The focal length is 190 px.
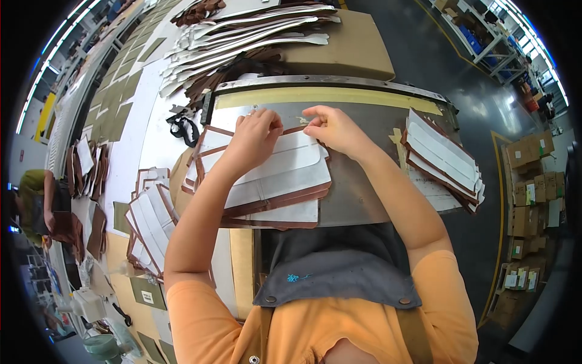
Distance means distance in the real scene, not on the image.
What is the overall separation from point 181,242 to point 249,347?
17.3cm

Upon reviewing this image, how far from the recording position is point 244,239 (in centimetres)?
43.0

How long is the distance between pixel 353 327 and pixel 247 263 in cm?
32.1

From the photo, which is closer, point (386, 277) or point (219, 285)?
point (386, 277)

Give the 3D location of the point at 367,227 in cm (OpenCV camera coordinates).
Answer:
(19.3, 10.2, 46.6)

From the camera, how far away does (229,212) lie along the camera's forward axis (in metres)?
0.319

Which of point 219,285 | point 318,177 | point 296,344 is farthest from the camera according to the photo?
point 219,285

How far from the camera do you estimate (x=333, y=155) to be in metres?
0.331

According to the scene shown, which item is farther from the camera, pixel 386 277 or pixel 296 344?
pixel 386 277

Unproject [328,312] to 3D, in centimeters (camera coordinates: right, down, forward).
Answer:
(4.1, 15.2, 19.0)

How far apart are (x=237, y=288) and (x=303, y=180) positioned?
0.332 meters

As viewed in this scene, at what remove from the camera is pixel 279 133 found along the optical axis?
0.299 meters

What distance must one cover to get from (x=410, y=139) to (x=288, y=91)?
0.262 meters

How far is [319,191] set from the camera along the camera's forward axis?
0.310 metres

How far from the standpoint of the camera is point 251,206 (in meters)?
0.316

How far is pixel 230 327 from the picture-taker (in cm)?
17.2

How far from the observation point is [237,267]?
1.396 feet

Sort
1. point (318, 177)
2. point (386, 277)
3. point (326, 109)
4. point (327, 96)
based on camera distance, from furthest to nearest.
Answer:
point (327, 96), point (318, 177), point (326, 109), point (386, 277)

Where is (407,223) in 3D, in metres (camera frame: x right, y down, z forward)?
(0.176, 0.054, 0.251)

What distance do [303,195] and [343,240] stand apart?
26.6 cm

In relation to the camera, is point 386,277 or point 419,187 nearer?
point 386,277

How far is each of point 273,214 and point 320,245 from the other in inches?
8.86

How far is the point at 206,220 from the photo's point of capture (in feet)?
0.787
